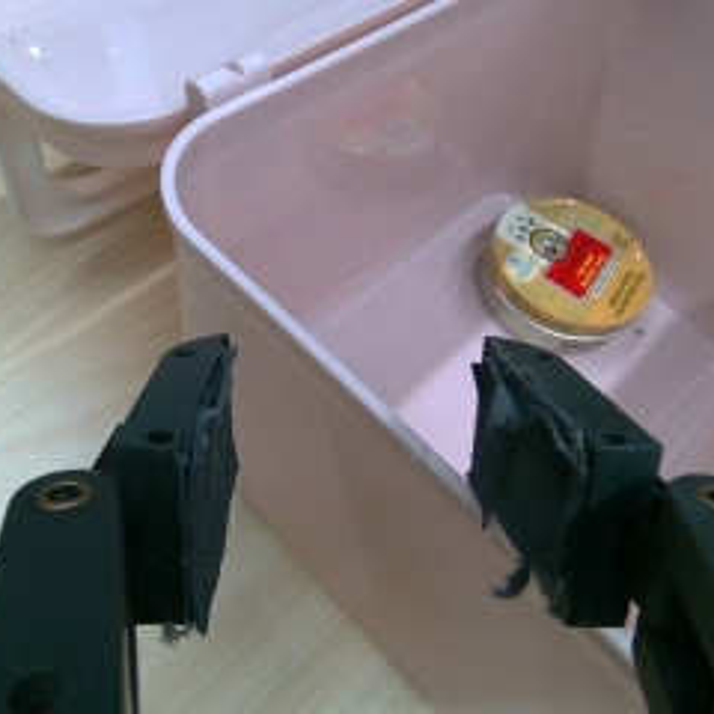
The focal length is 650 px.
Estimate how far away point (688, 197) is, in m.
0.262
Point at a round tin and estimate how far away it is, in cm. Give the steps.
Position in the image: (563, 266)
Endpoints: (503, 216), (617, 330)
Apparent span = √((617 − 503)² + (330 − 216)²) = 161 px
True span ≈ 6.7 cm
Depth = focal length × true span ÷ apparent span = 650 × 6.7 ÷ 161 = 27.0 cm
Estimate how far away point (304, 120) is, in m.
0.172
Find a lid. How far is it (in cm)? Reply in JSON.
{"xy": [96, 60], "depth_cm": 20.3}
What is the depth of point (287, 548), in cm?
22.3
